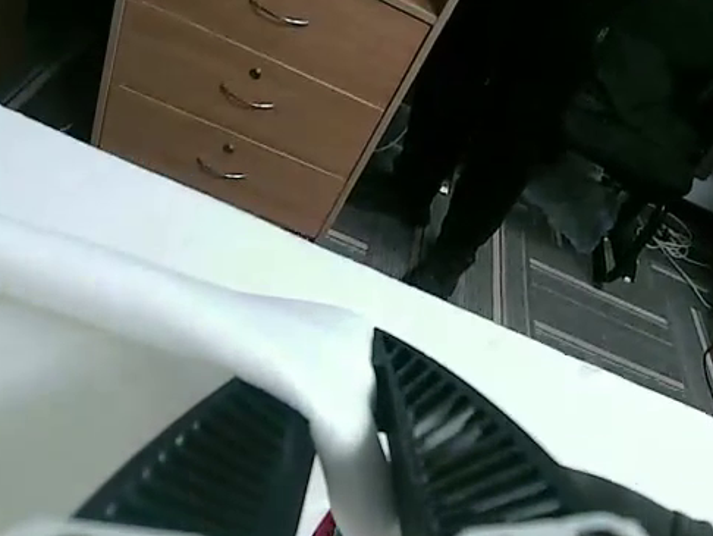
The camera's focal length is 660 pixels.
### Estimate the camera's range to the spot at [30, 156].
0.436 m

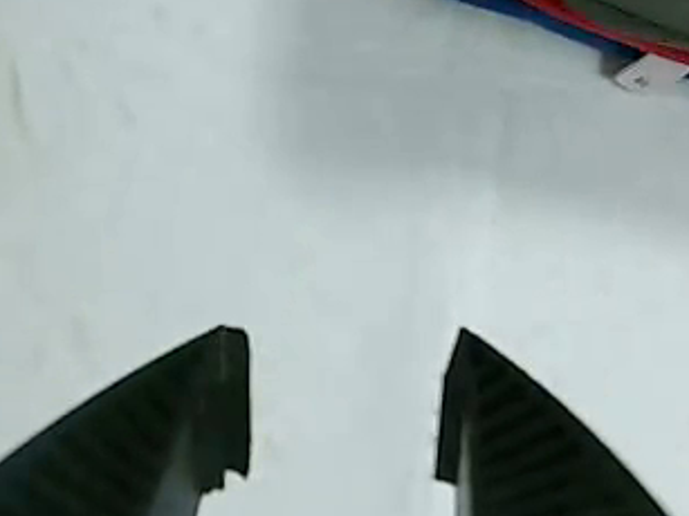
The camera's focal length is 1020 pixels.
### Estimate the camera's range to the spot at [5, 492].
0.101 m

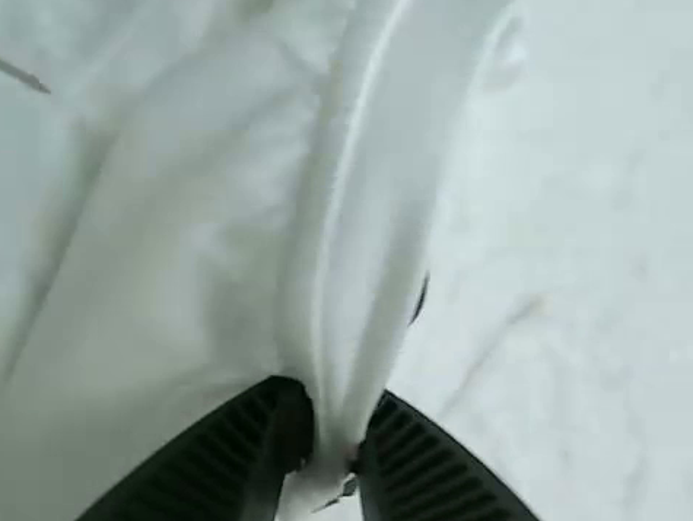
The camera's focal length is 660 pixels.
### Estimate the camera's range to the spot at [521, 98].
0.186 m

